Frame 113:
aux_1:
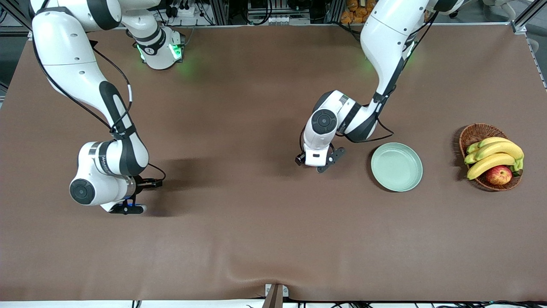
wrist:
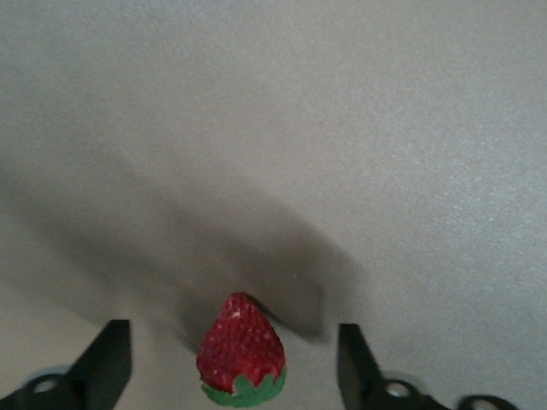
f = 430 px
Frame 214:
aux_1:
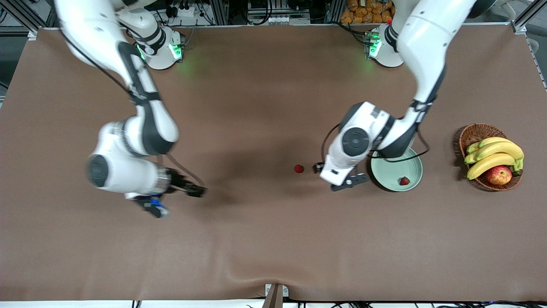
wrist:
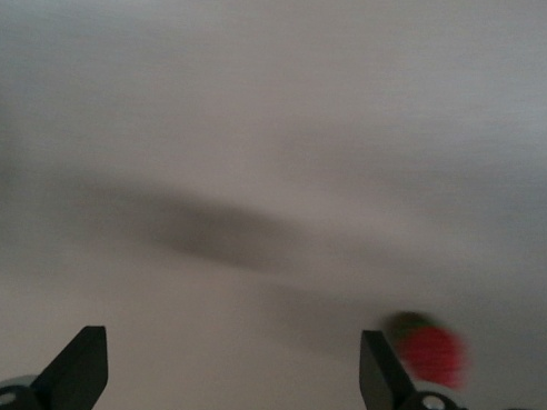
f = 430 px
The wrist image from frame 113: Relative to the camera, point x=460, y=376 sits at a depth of 16.5 cm.
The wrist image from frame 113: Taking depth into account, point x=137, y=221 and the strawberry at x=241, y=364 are 6.2 cm apart.
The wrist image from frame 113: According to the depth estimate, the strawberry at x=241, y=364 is 13.5 cm from the camera.
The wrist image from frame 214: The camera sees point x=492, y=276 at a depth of 22.6 cm.
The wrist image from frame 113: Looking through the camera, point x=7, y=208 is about 15.4 cm away.
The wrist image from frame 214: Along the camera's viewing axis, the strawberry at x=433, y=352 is 21.6 cm out.
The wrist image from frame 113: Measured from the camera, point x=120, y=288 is 16.0 cm away.
